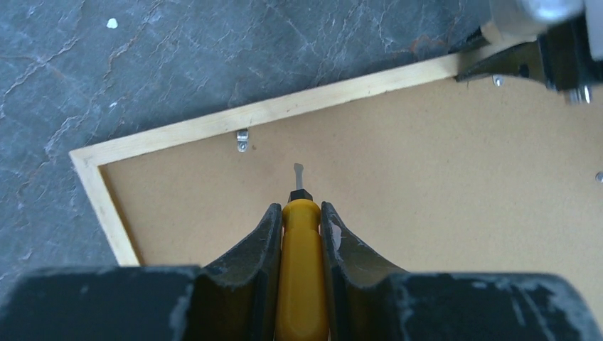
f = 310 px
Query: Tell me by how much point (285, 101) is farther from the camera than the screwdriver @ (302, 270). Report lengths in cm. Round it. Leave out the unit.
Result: 14
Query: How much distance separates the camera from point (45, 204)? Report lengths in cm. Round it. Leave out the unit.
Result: 24
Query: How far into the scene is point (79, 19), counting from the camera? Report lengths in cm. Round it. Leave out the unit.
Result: 21
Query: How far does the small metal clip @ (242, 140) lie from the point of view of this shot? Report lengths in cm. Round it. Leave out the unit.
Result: 23
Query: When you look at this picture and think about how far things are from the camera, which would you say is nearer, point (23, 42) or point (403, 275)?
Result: point (403, 275)
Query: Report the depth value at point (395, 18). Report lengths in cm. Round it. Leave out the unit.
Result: 22
